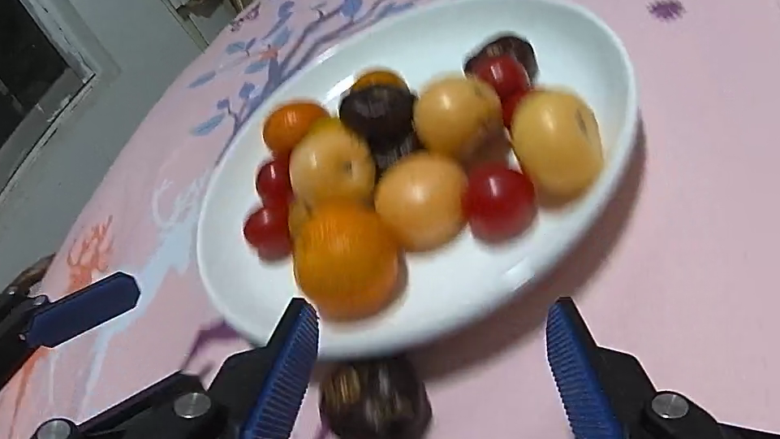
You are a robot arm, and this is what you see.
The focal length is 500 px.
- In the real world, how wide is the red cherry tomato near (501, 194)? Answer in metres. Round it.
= 0.03
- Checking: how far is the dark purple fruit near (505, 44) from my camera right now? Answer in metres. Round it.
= 0.28
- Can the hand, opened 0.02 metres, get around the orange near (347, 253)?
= No.
